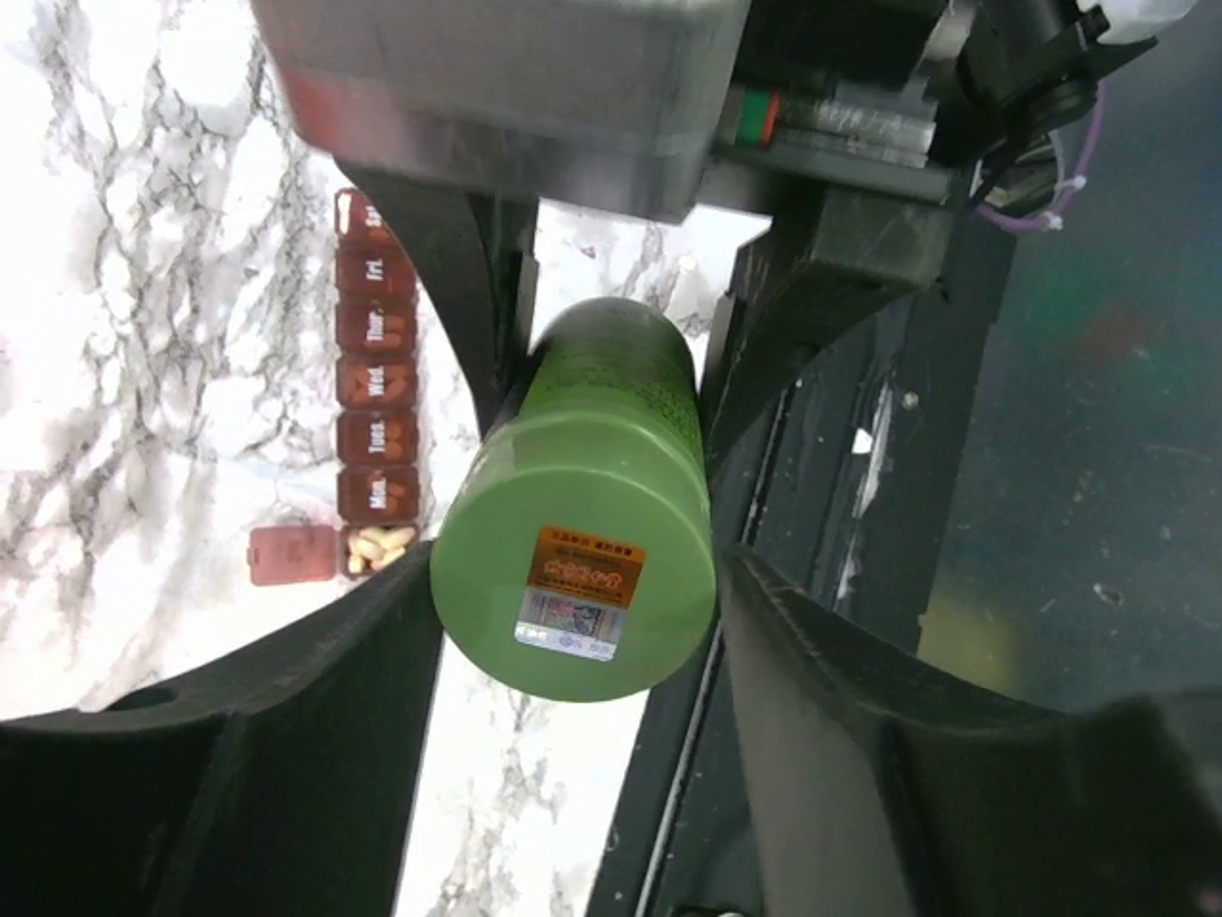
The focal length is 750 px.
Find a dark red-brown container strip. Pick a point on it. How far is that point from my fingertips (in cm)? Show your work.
Where the fingertips would meet: pixel (584, 562), depth ~ 14.9 cm
Dark red-brown container strip: pixel (375, 495), depth ~ 37.6 cm
Forward = object depth - fingertip depth = 37.6 - 14.9 = 22.7 cm
Right of the fingertips ~ -11.5 cm
Down from the fingertips ~ -0.5 cm
Straight-line distance = sqrt(forward**2 + right**2 + down**2) = sqrt(22.7**2 + (-11.5)**2 + (-0.5)**2) = 25.5 cm
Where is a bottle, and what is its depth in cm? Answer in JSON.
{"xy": [575, 581], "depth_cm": 13.0}
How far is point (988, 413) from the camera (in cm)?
49.0
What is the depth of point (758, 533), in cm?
45.1
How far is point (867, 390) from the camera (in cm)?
47.2
